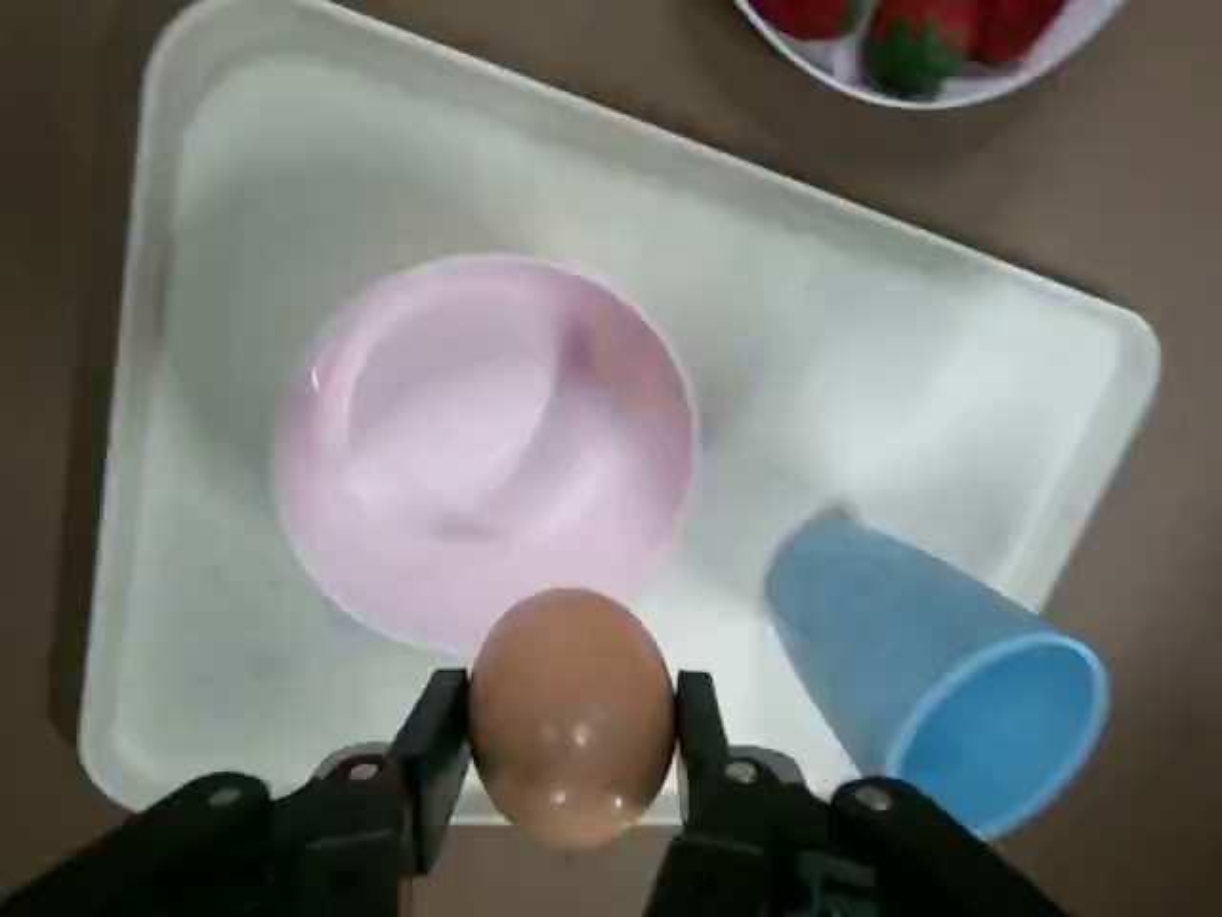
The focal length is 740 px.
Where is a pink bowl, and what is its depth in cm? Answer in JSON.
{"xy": [482, 469], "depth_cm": 23.6}
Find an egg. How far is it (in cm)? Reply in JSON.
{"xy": [569, 713], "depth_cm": 13.1}
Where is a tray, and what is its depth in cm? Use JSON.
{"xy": [898, 365], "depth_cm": 29.2}
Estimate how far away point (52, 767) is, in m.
0.250
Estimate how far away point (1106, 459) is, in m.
0.342
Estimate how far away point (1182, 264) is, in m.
0.317
